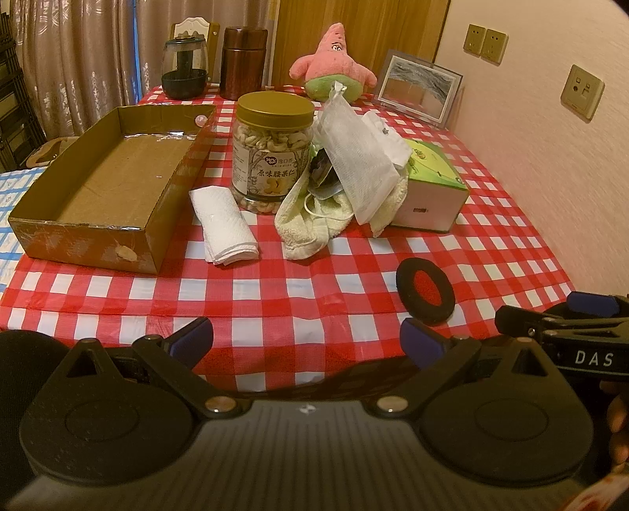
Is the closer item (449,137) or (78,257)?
(78,257)

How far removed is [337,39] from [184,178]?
62.2 centimetres

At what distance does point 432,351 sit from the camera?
0.101 meters

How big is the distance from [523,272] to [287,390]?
377 mm

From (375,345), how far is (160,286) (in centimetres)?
21.9

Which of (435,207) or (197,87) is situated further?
(197,87)

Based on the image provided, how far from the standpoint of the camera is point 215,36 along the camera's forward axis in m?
0.945

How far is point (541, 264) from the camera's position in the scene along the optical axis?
0.376m

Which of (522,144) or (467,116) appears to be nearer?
(522,144)

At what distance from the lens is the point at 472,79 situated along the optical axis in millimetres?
593

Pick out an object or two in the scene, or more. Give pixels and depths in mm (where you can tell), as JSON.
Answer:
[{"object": "white mesh bag", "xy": [354, 157]}, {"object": "open cardboard box", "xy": [106, 189], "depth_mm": 360}, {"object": "folded white cloth", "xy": [223, 224], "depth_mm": 314}, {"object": "cream towel", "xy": [311, 224], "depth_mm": 346}]

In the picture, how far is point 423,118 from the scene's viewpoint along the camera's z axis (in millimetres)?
703

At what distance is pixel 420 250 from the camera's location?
360 mm

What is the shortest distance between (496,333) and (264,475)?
330mm

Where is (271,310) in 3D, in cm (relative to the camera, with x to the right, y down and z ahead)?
(-3.4, 5.7, 26.8)

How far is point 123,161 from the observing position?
1.357 ft

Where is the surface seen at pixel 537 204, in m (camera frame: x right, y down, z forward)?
(0.457, -0.088, 0.445)

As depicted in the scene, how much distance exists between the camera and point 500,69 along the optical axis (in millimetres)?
485
